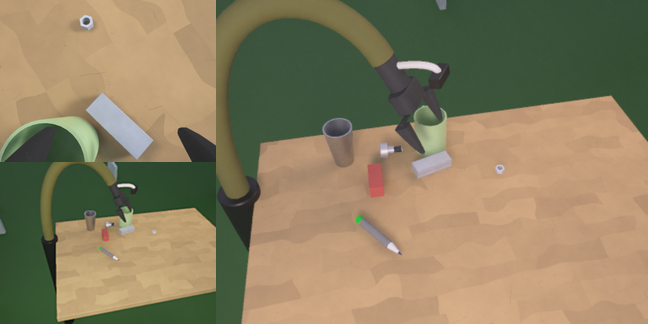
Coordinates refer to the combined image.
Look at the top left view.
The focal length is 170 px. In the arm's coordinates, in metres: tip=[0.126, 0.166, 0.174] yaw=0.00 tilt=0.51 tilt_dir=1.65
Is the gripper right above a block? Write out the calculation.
Block: pixel (119, 125)
Spot straight below the gripper: (115, 124)
Offset right in the image ≈ 0.005 m
Offset up in the image ≈ -0.003 m
Image right, in the arm's axes = (cos(yaw), sin(yaw)) = (cos(0.00), sin(0.00)) = (1.000, 0.000)
Image up, in the arm's axes = (-sin(yaw), cos(yaw)) = (0.000, 1.000)
Move = offset right × image right + offset up × image up = 0.005 × (1.000, 0.000) + (-0.003) × (0.000, 1.000) = (0.005, -0.003) m
New position = tip + move = (0.126, 0.166) + (0.005, -0.003) = (0.131, 0.163) m
Distance to move = √(0.005² + (-0.003)²) = 0.006 m
Lined up (within 0.02 m)? 0.006 < 0.02, so yes
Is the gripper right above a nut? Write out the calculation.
Nut: pixel (84, 19)
Spot straight below the gripper: (115, 124)
Offset right in the image ≈ -0.048 m
Offset up in the image ≈ 0.159 m
Image right, in the arm's axes = (cos(yaw), sin(yaw)) = (cos(0.00), sin(0.00)) = (1.000, 0.000)
Image up, in the arm's axes = (-sin(yaw), cos(yaw)) = (0.000, 1.000)
Move = offset right × image right + offset up × image up = -0.048 × (1.000, 0.000) + 0.159 × (0.000, 1.000) = (-0.048, 0.159) m
New position = tip + move = (0.126, 0.166) + (-0.048, 0.159) = (0.078, 0.325) m
Distance to move = √((-0.048)² + 0.159²) = 0.166 m
Lined up (within 0.02 m)? 0.166 ≥ 0.02, so no
